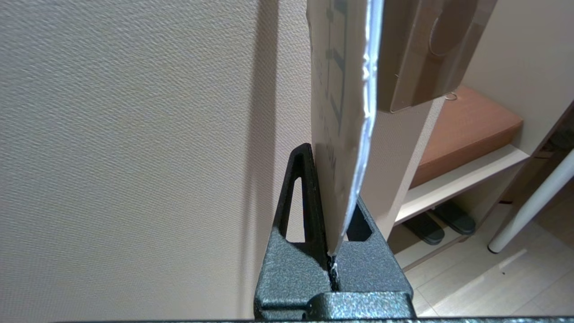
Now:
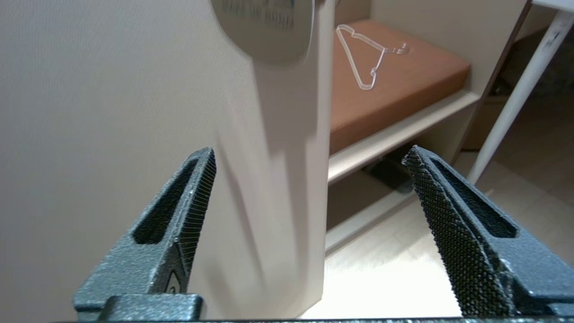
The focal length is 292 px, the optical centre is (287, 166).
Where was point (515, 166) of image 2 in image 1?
[551, 225]
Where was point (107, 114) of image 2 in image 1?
[187, 209]
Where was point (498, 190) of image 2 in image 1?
[531, 250]
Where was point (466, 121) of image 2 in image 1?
[509, 178]
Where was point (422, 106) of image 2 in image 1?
[470, 160]
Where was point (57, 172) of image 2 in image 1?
[111, 276]
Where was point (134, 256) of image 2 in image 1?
on the gripper
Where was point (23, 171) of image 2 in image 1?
[71, 279]
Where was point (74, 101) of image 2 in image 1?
[153, 198]
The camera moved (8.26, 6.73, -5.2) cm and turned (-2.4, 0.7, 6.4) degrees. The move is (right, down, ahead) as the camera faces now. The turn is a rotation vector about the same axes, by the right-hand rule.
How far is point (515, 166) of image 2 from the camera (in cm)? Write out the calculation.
In image 1: (551, 225)
Lens distortion: small
With the camera's turn undone = (551, 225) rotated by (2.4, -0.7, -6.4) degrees = (547, 183)
Parallax in x = 547 − 515 = 32 px
Pixels from centre = 547 − 287 = 260 px
Depth = (focal length × move right − pixels from centre × move ahead) / parallax = (292 × 8.26 − 260 × (-5.2)) / 32 = (2411.92 − (-1352)) / 32 = 3763.92 / 32 = 117.6 cm
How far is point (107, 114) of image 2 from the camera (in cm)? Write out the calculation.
In image 1: (187, 209)
Lens distortion: small
With the camera's turn undone = (187, 209) rotated by (2.4, -0.7, -6.4) degrees = (188, 208)
Parallax in y = 208 − 114 = 94 px
Pixels from centre = 208 − 166 = 42 px
Depth = (focal length × move down − pixels from centre × move ahead) / parallax = (292 × 6.73 − 42 × (-5.2)) / 94 = (1965.16 − (-218.4)) / 94 = 2183.56 / 94 = 23.2 cm
